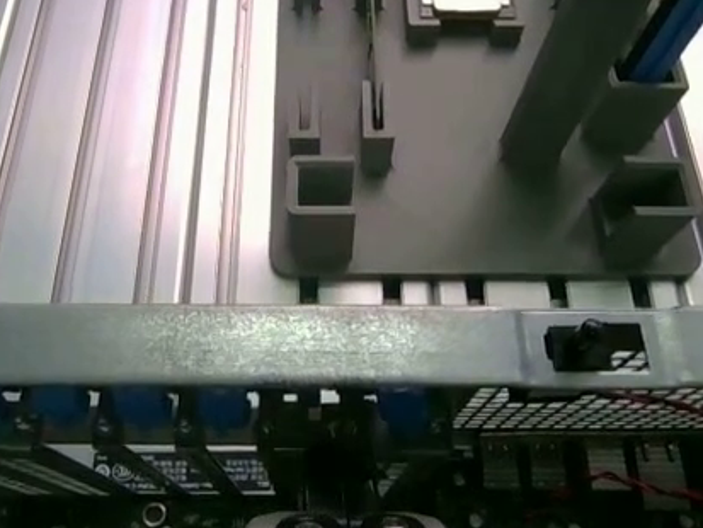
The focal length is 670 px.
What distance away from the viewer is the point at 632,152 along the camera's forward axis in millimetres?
362

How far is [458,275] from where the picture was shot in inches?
12.86

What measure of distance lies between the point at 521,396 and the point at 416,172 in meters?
0.21

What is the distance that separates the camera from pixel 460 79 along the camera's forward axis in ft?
1.24

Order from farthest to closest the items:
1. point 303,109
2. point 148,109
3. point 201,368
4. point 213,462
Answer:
point 148,109
point 303,109
point 213,462
point 201,368

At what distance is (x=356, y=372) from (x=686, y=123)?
0.32m

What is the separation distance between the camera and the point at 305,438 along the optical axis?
0.543 feet

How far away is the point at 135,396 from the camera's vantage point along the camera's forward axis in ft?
0.49

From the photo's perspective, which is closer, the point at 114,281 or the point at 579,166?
the point at 114,281

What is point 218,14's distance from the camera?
39.7cm

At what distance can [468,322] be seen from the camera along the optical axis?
5.30 inches

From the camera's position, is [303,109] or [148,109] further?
[148,109]

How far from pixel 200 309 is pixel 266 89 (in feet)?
0.86

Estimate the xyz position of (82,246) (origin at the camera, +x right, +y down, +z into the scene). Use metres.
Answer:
(-0.134, -0.009, 0.325)

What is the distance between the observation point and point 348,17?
15.41 inches

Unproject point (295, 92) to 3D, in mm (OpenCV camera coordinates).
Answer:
(-29, -88, 343)

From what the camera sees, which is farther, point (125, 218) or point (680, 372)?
point (125, 218)

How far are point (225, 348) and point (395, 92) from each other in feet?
0.89

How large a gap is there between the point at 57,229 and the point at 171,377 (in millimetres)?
236

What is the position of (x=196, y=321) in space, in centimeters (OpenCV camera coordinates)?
(-3.1, 1.1, 13.1)

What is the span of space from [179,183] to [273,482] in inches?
7.06

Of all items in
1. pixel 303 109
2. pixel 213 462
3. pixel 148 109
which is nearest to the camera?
pixel 213 462

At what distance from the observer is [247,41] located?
0.39m
